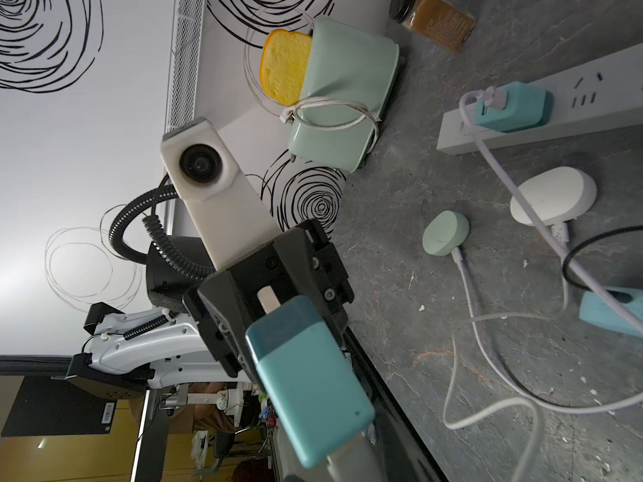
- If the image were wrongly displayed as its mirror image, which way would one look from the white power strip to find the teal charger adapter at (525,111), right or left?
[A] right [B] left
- [A] right
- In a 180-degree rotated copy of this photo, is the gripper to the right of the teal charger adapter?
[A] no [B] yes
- [B] yes
